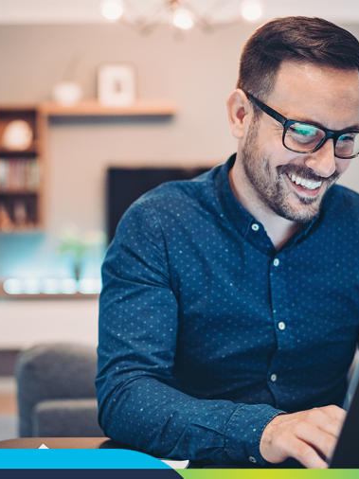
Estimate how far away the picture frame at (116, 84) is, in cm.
402.3
